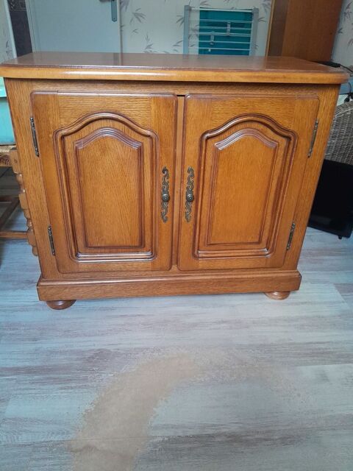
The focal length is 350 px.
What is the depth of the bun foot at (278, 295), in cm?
138.5
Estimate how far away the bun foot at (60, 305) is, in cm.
130.2
